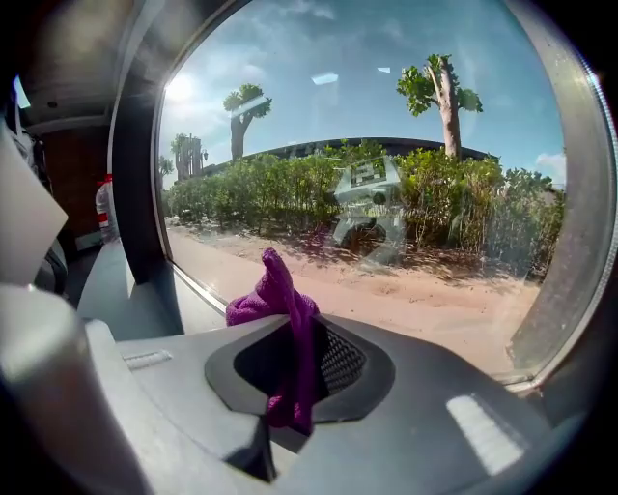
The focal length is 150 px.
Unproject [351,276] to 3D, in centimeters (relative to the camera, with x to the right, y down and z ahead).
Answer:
(20.4, 14.8, 65.7)

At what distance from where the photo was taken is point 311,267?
749 millimetres

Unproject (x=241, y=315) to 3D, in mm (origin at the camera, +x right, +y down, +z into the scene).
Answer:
(-50, 54, 99)

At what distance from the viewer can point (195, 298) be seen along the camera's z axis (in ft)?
0.709

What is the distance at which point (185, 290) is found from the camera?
0.231m

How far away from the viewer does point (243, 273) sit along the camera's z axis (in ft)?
1.536

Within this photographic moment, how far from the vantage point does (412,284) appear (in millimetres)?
556

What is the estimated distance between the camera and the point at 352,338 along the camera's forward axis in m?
0.066

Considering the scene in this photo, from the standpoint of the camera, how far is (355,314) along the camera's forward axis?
310 mm

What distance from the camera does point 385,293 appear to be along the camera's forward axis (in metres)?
0.509

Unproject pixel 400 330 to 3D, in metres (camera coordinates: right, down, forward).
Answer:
(0.194, 0.179, 0.249)

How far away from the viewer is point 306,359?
88 millimetres
